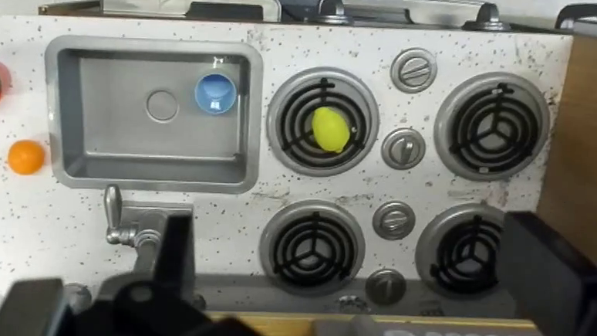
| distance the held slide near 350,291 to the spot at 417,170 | No held slide in this image |
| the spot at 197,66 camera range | 70.9 cm |
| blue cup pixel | 215,93 |
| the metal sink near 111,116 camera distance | 70.9 cm |
